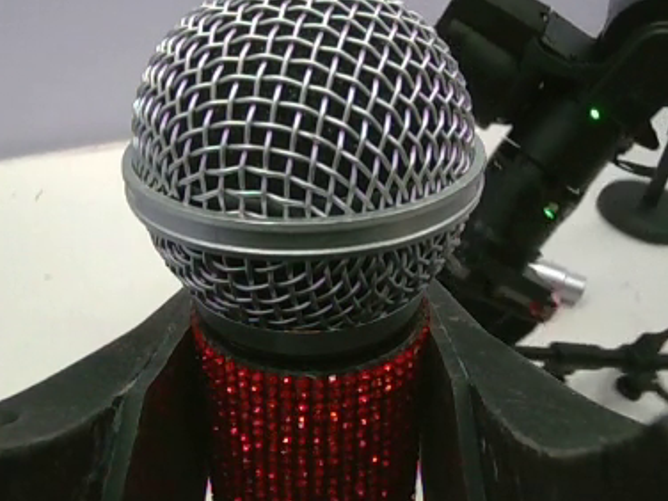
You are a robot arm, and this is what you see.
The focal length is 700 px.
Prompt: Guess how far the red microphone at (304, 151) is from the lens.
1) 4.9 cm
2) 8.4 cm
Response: 2

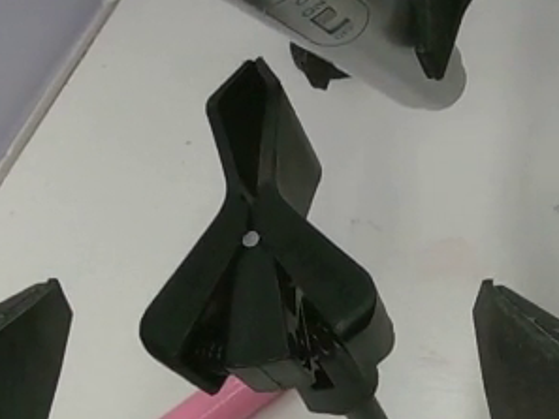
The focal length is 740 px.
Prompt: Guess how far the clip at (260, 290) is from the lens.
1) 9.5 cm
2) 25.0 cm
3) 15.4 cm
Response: 3

